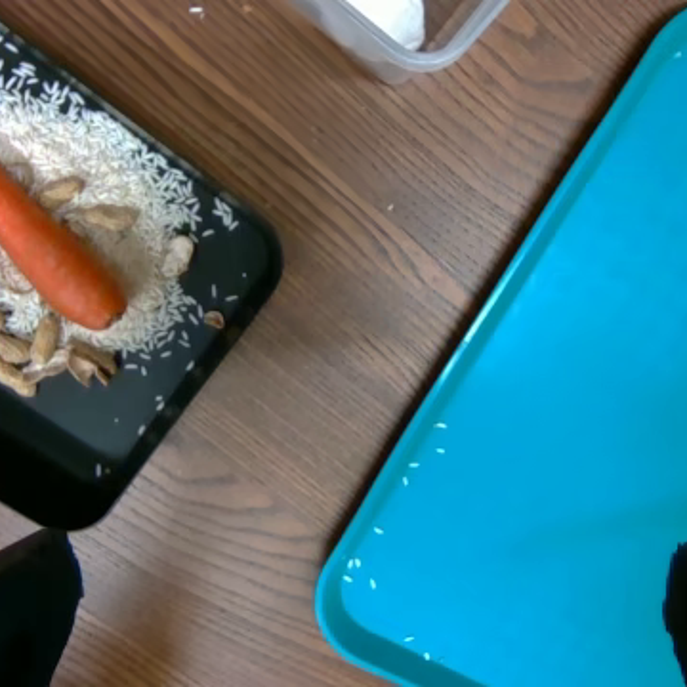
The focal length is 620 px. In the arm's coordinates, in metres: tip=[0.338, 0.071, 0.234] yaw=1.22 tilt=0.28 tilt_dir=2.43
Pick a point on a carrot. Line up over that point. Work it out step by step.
Carrot: at (52, 256)
Spot straight below the gripper: (328, 319)
Error right in the picture ≈ -0.125 m
Error up in the picture ≈ 0.035 m
Picture right, in the arm's axes = (cos(yaw), sin(yaw)) = (cos(1.22), sin(1.22)) = (0.344, 0.939)
Picture up, in the arm's axes = (-sin(yaw), cos(yaw)) = (-0.939, 0.344)
Move = error right × picture right + error up × picture up = -0.125 × (0.344, 0.939) + 0.035 × (-0.939, 0.344) = (-0.076, -0.105) m
New position = tip + move = (0.338, 0.071) + (-0.076, -0.105) = (0.262, -0.034) m
Distance to move = √((-0.076)² + (-0.105)²) = 0.130 m
Lined up to begin with (within 0.02 m)? 0.130 ≥ 0.02, so no
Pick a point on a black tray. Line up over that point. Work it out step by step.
Black tray: at (52, 451)
Spot straight below the gripper: (328, 319)
Error right in the picture ≈ -0.147 m
Error up in the picture ≈ -0.070 m
Picture right, in the arm's axes = (cos(yaw), sin(yaw)) = (cos(1.22), sin(1.22)) = (0.344, 0.939)
Picture up, in the arm's axes = (-sin(yaw), cos(yaw)) = (-0.939, 0.344)
Move = error right × picture right + error up × picture up = -0.147 × (0.344, 0.939) + (-0.070) × (-0.939, 0.344) = (0.015, -0.162) m
New position = tip + move = (0.338, 0.071) + (0.015, -0.162) = (0.353, -0.091) m
Distance to move = √(0.015² + (-0.162)²) = 0.163 m
Lined up to begin with (within 0.02 m)? 0.163 ≥ 0.02, so no
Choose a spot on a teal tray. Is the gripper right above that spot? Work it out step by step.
Teal tray: at (645, 418)
Spot straight below the gripper: (328, 319)
Error right in the picture ≈ 0.180 m
Error up in the picture ≈ -0.056 m
Picture right, in the arm's axes = (cos(yaw), sin(yaw)) = (cos(1.22), sin(1.22)) = (0.344, 0.939)
Picture up, in the arm's axes = (-sin(yaw), cos(yaw)) = (-0.939, 0.344)
Move = error right × picture right + error up × picture up = 0.180 × (0.344, 0.939) + (-0.056) × (-0.939, 0.344) = (0.115, 0.150) m
New position = tip + move = (0.338, 0.071) + (0.115, 0.150) = (0.453, 0.221) m
Distance to move = √(0.115² + 0.150²) = 0.189 m
Lined up (within 0.02 m)? 0.189 ≥ 0.02, so no
